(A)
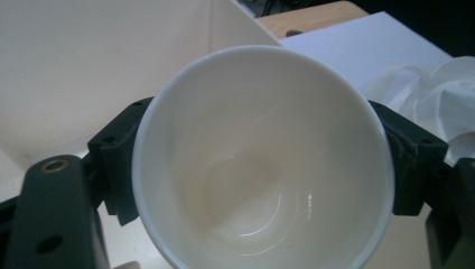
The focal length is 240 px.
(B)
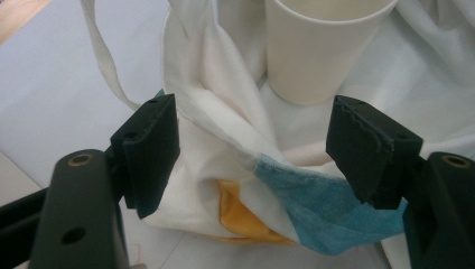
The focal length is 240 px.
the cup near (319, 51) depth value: 141 millimetres
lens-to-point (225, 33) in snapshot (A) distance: 227 millimetres
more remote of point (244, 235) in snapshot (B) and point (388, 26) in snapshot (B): Point (388, 26) in snapshot (B)
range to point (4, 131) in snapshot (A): 212 millimetres
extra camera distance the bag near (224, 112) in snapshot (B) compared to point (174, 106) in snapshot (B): 40 millimetres
